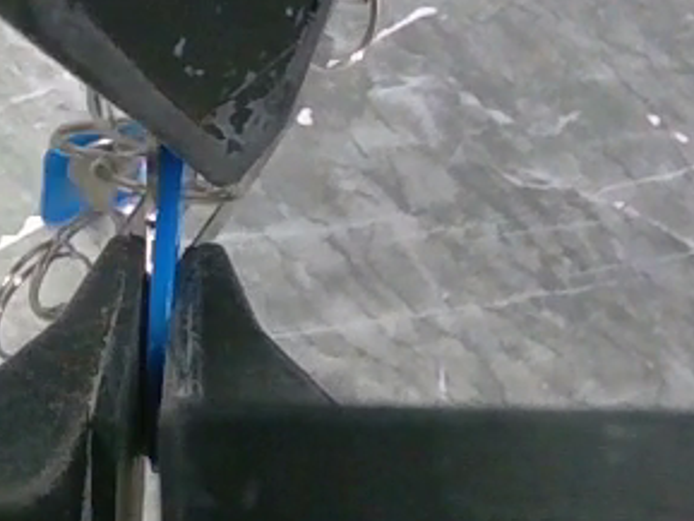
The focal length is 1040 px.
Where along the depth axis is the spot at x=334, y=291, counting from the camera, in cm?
29.6 cm
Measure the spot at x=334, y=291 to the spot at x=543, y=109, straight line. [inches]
3.8 in
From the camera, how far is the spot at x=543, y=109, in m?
0.338 m
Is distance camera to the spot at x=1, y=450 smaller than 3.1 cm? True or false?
False
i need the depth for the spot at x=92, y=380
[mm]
91 mm
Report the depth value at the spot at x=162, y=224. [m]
0.132 m
